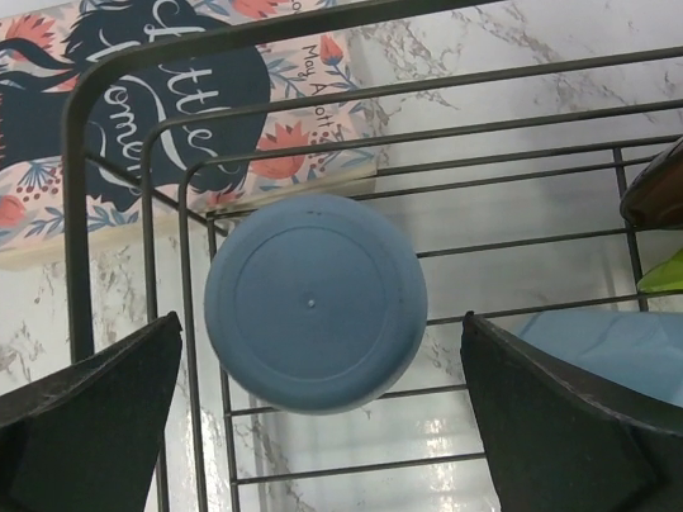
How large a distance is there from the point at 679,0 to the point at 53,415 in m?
0.333

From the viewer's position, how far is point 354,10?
14.2 centimetres

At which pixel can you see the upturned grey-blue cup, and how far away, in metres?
(314, 303), 0.119 metres

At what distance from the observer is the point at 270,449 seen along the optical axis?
238 mm

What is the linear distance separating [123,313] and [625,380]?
22.1 centimetres

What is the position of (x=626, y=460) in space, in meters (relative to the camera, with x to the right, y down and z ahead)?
(0.040, 0.029, 0.070)

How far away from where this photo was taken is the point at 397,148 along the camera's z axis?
25.6cm

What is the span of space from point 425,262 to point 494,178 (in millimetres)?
56

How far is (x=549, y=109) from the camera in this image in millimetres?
258

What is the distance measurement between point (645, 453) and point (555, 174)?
211 millimetres

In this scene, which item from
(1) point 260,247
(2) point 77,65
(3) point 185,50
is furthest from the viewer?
(2) point 77,65

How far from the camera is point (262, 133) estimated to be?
0.748 ft

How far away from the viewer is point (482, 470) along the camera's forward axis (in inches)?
9.16

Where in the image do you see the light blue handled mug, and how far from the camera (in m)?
[627, 349], 0.135 m

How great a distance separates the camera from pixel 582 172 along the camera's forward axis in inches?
9.99

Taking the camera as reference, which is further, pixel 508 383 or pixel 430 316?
pixel 430 316

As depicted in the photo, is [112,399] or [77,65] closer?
[112,399]

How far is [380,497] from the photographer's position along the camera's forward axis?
23.4 cm

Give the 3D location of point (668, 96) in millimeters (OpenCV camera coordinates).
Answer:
(168, -82, 258)
